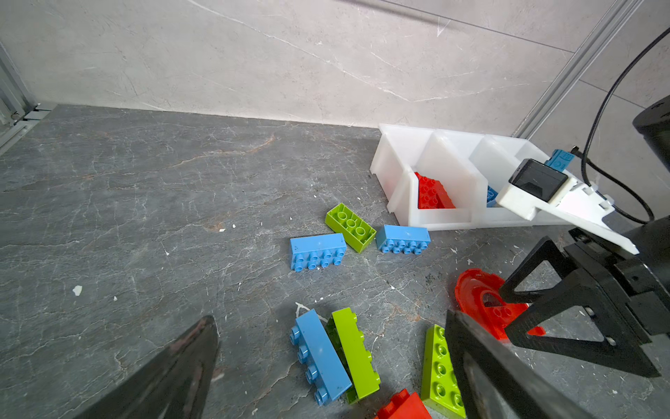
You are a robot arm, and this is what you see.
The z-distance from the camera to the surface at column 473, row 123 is 0.693 m.
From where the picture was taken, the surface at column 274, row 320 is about 0.233 m away.
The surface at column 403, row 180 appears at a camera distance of 0.329 m.
